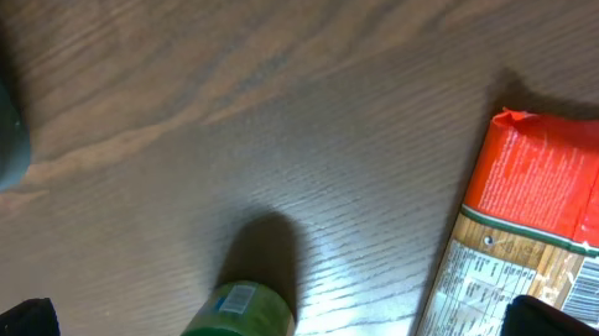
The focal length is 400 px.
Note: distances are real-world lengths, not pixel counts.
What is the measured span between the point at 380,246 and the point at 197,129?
141 millimetres

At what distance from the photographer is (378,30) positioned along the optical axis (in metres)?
0.23

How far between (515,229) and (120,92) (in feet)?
0.83

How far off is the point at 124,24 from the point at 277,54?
104 millimetres

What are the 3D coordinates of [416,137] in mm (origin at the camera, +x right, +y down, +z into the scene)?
(68, -17, 238)

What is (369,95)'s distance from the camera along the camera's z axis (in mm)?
238

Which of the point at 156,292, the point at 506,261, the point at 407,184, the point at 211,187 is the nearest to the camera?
the point at 506,261

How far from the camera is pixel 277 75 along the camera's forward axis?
0.804 ft

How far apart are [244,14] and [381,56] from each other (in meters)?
0.09

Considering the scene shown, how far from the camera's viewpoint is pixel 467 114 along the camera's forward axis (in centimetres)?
23.0

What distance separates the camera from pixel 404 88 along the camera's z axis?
0.764ft

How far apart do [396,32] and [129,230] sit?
0.23m

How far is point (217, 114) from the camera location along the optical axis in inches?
10.17

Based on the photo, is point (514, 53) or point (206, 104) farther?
point (206, 104)

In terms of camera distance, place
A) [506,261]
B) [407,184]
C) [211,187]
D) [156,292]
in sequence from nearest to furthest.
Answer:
[506,261] → [407,184] → [211,187] → [156,292]

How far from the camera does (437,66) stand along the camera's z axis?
22.7 cm

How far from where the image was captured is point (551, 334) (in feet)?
0.25

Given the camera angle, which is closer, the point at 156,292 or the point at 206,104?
the point at 206,104

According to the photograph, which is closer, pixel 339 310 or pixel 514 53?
pixel 514 53

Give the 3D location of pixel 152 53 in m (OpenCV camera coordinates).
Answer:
(-0.094, -0.073, 0.257)

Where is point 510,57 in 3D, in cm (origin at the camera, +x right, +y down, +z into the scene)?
(11.2, -5.8, 21.9)

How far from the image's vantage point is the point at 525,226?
20.8 cm

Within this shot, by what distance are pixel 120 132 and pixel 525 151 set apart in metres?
0.25
